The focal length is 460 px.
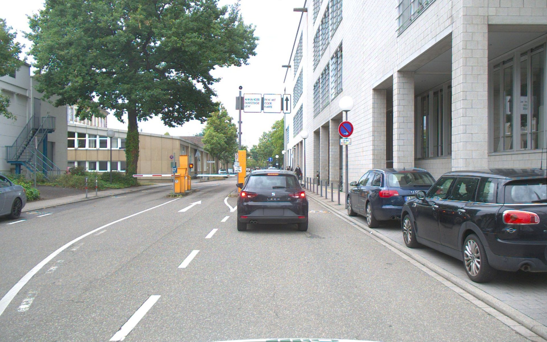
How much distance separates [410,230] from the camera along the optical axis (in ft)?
29.4

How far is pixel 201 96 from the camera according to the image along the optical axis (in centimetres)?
3743

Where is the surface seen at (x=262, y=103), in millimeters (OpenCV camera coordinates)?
(-899, -3557, 26734)

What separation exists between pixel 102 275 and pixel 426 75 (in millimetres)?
14475

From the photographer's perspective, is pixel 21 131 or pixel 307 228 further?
pixel 21 131

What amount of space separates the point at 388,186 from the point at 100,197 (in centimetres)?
1817

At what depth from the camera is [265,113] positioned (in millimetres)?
26642

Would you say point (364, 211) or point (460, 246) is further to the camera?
point (364, 211)

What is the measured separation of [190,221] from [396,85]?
9107 mm

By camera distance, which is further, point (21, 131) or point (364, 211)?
point (21, 131)

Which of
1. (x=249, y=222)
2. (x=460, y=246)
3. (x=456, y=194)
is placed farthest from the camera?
(x=249, y=222)

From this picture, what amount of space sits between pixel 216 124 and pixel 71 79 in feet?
126

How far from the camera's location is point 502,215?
570 cm

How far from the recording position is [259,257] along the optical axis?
797 cm

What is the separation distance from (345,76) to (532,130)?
44.7ft

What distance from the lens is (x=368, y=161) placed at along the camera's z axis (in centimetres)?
2164

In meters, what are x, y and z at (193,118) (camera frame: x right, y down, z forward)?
(-7.43, -4.16, 40.16)

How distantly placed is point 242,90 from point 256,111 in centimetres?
142

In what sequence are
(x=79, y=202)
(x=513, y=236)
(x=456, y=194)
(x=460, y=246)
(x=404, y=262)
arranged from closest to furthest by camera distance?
(x=513, y=236), (x=460, y=246), (x=456, y=194), (x=404, y=262), (x=79, y=202)

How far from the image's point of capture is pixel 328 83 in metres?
35.3

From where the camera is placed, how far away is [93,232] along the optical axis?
11.1m

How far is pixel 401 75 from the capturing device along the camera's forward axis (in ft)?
55.7

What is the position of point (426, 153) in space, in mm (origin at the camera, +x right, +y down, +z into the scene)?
(7250, -689, 22380)
